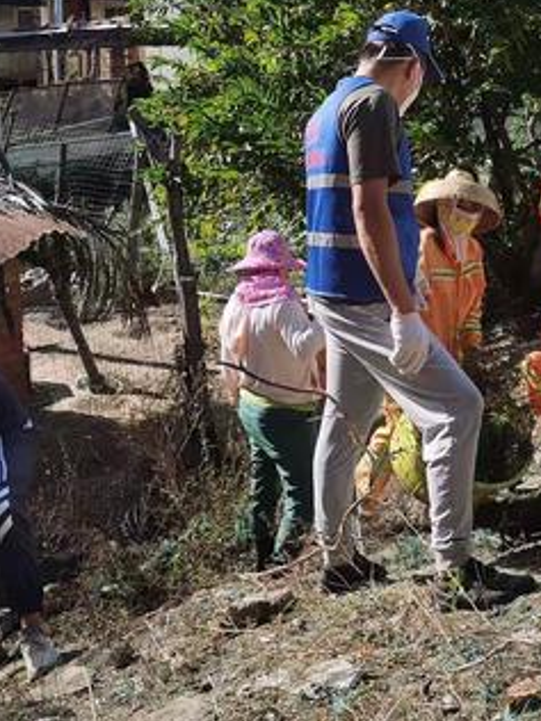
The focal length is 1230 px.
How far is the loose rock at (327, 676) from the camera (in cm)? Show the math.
Endpoints: (298, 689), (364, 672)
Real size: about 18.7 cm
Apparent size = sqrt((364 - 298)^2 + (689 - 672)^2) = 68 px
Distance = focal length * real size / apparent size = 1230 * 18.7 / 68 = 338.2 cm
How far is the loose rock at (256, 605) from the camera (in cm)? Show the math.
Endpoints: (225, 617), (295, 599)
Real size: about 23.3 cm
Apparent size = sqrt((295 - 225)^2 + (617 - 599)^2) = 72 px
Distance = focal length * real size / apparent size = 1230 * 23.3 / 72 = 398.0 cm
